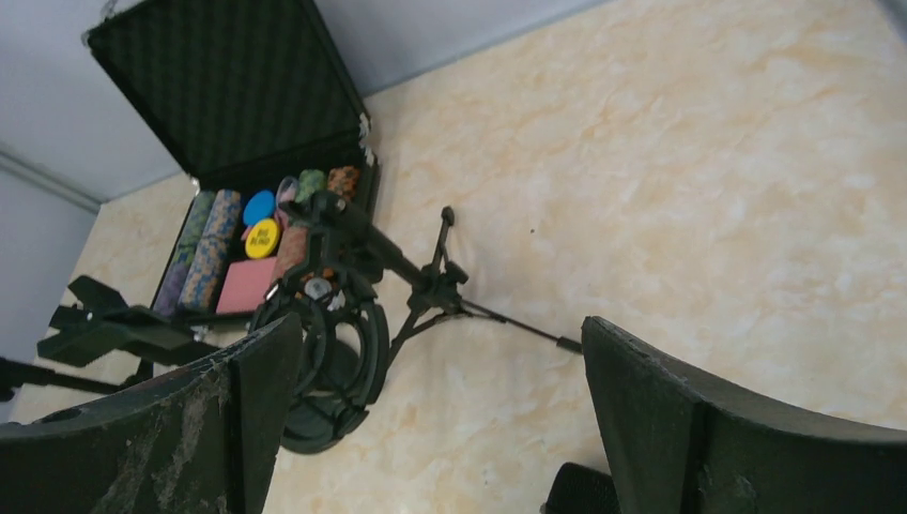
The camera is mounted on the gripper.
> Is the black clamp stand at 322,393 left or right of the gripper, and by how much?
My estimate is 6.3 centimeters to the left.
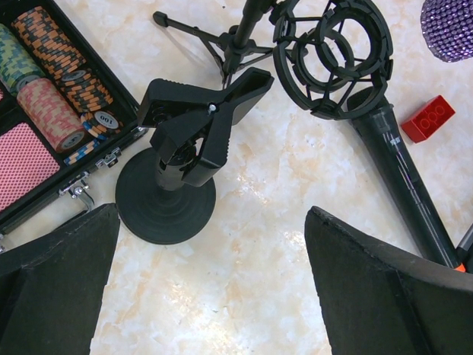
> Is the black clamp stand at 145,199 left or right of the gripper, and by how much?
My estimate is 6.7 centimeters to the left.
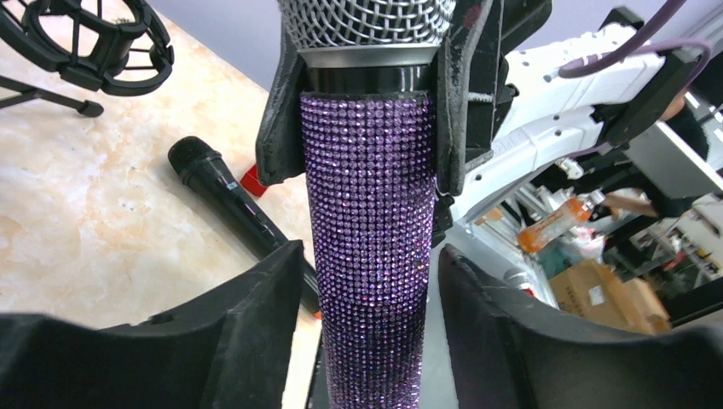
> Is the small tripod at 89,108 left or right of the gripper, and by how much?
My estimate is 28.0 centimeters to the left.
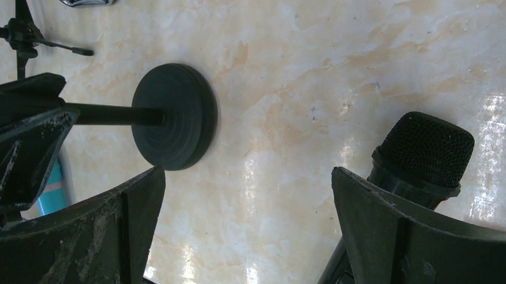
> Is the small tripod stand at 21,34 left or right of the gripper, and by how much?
My estimate is 31.2 centimeters to the left.
